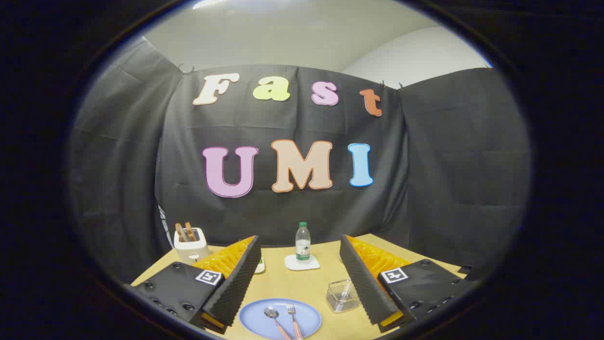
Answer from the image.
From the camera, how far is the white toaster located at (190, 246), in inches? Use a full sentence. In this image, the depth of the white toaster located at (190, 246) is roughly 14.2 inches.
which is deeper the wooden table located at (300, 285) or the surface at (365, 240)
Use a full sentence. Of the wooden table located at (300, 285) and the surface at (365, 240), the one farther from the camera is the surface at (365, 240).
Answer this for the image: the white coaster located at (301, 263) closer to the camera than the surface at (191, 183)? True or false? True
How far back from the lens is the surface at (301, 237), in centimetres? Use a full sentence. The depth of the surface at (301, 237) is 57.1 centimetres.
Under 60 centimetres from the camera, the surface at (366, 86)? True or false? False
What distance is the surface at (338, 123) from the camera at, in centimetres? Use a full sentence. In this image, the depth of the surface at (338, 123) is roughly 95.5 centimetres.
